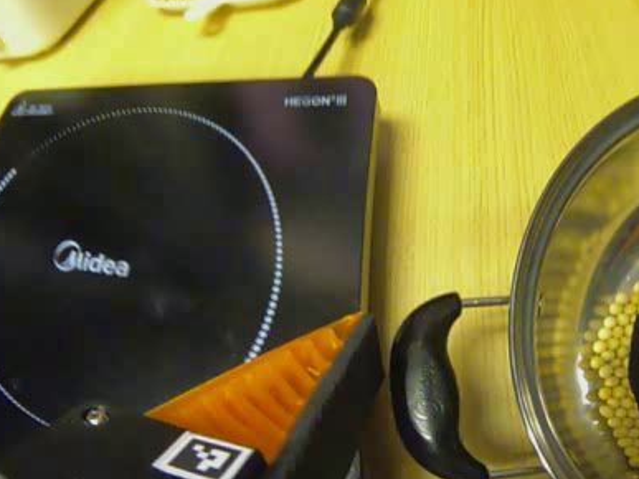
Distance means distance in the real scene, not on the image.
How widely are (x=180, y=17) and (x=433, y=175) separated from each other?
10.65 inches

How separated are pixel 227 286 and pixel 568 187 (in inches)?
5.52

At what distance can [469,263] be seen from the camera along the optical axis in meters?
0.248

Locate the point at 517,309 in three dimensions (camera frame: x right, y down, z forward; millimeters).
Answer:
(60, 27, 159)

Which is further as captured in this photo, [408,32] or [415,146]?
[408,32]

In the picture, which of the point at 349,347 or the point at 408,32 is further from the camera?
the point at 408,32

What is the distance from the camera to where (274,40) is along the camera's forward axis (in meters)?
0.354

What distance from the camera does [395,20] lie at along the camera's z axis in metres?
0.340

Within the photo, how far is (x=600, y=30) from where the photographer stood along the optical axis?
0.967ft

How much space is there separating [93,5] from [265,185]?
36.2 cm

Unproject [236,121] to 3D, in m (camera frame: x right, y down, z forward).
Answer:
(-0.043, -0.063, 0.258)

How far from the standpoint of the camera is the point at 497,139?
0.276 metres

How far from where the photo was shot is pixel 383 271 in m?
0.258

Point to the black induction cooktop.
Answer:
(146, 248)

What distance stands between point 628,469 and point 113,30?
48.7 centimetres

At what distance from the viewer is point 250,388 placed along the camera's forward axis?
0.399ft

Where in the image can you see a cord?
[349,9]

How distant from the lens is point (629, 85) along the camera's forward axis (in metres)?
0.270

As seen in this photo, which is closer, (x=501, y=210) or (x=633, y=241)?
(x=633, y=241)
